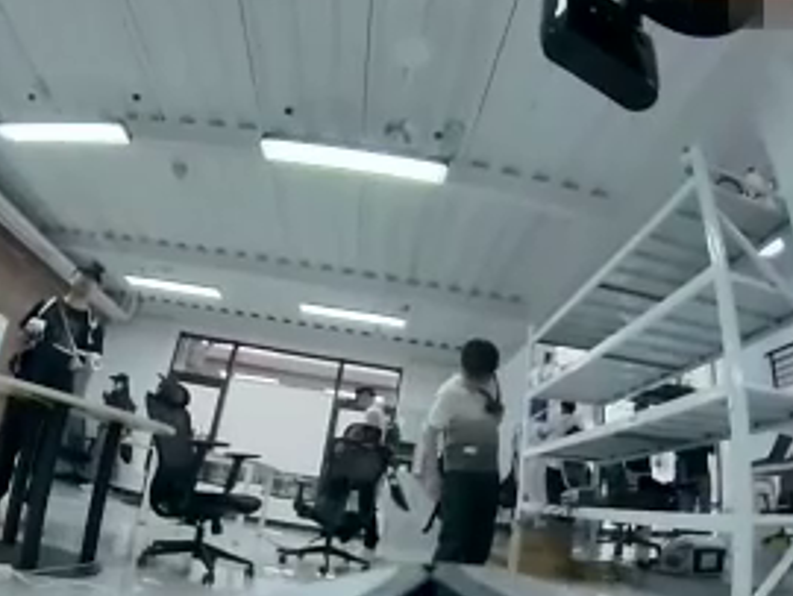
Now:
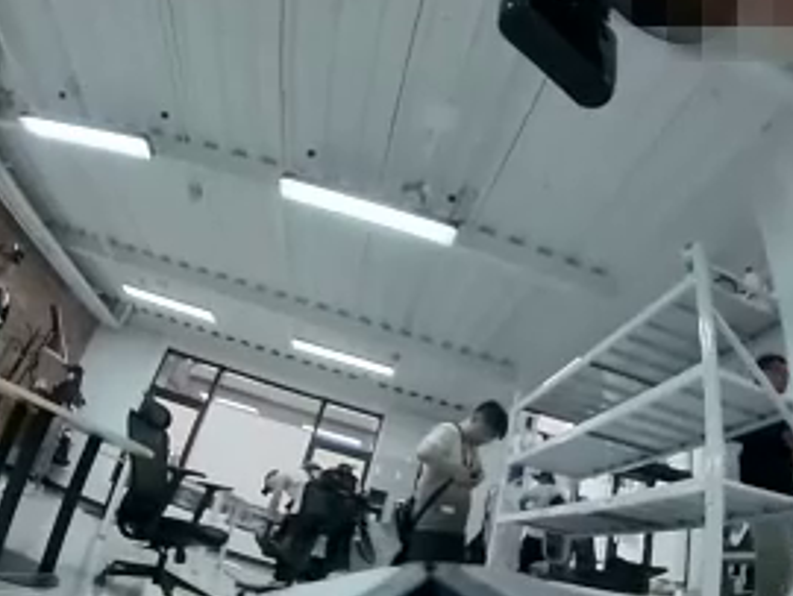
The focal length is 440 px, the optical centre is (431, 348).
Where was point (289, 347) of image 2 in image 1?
[299, 313]
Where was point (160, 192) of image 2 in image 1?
[145, 176]
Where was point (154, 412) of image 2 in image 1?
[172, 392]
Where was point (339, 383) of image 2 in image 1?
[353, 342]
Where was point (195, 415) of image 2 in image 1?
[217, 393]
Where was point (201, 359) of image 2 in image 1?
[214, 338]
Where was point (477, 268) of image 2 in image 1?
[475, 204]
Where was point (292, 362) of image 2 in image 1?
[304, 328]
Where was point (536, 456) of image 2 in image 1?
[554, 386]
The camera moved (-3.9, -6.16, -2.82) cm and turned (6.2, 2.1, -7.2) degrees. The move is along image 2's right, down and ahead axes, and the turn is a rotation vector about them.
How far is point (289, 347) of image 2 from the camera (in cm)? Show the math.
Match in image 1: (299, 313)
Lens distortion: small
Corrected for the turn = (299, 313) rotated by (-6.2, -2.1, 7.2) degrees = (284, 343)
Shift in x = 284 - 289 = -5 px, too small to triangulate
Estimated depth ≈ 509.7 cm
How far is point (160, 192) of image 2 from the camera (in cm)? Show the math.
Match in image 1: (145, 176)
Lens distortion: too large to triangulate
Estimated depth ≈ 335.8 cm
